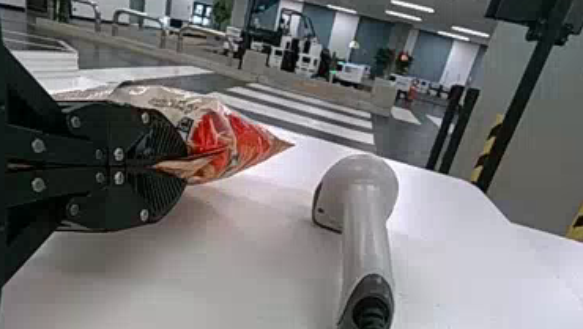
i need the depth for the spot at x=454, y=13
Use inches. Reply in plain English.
The range from the camera to the spot at x=454, y=13 is 352.3 in.
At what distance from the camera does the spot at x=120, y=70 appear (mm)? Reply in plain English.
The spot at x=120, y=70 lies at roughly 4648 mm from the camera.
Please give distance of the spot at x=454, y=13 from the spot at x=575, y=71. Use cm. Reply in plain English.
The Euclidean distance from the spot at x=454, y=13 to the spot at x=575, y=71 measures 843.3 cm.
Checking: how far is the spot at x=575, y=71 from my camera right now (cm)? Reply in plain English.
The distance from the camera to the spot at x=575, y=71 is 180.3 cm.
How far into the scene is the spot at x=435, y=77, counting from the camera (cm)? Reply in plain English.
The depth of the spot at x=435, y=77 is 1161.3 cm.
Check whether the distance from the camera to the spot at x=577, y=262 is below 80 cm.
yes
